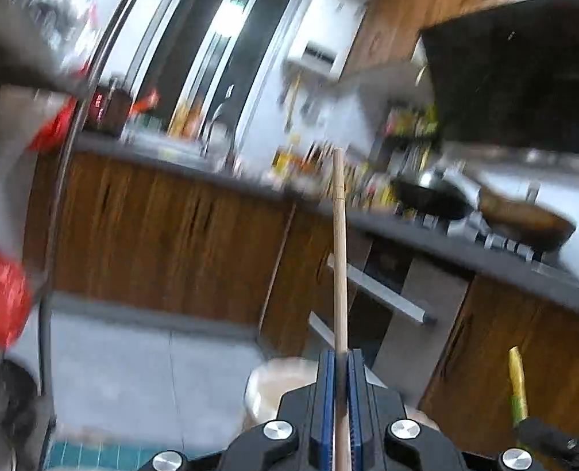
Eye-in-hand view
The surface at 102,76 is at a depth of 1.57m.
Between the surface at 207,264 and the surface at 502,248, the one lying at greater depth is the surface at 207,264.
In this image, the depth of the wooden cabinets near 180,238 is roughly 1.50m.
